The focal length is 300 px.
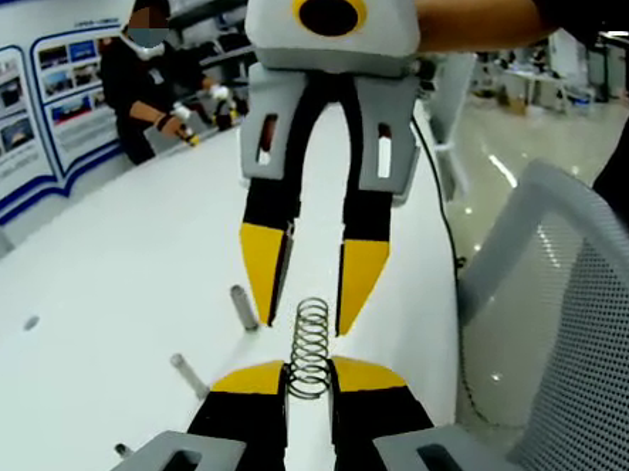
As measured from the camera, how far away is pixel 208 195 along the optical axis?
657 mm

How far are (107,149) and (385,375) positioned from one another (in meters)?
2.57

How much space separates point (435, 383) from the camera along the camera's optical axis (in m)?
0.22

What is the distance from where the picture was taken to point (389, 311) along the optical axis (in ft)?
0.98

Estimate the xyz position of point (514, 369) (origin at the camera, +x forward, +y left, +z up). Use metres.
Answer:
(0.201, -0.176, -0.119)

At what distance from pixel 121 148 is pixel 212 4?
1445 mm

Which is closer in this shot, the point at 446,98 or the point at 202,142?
the point at 446,98

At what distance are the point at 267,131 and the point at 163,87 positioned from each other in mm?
1477

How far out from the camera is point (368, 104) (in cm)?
13.1

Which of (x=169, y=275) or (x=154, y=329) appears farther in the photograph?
(x=169, y=275)

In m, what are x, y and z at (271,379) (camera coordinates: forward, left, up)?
(0.090, 0.013, -0.047)

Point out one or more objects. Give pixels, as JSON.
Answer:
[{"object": "mesh chair", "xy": [602, 339]}, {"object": "spring", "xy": [313, 334]}]

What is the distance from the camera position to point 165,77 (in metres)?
1.24

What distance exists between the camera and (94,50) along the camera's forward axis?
5.135 feet

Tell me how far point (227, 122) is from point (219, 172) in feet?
2.45

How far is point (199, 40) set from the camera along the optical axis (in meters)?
2.50

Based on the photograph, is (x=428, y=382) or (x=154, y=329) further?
(x=154, y=329)

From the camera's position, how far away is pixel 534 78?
3.11 meters
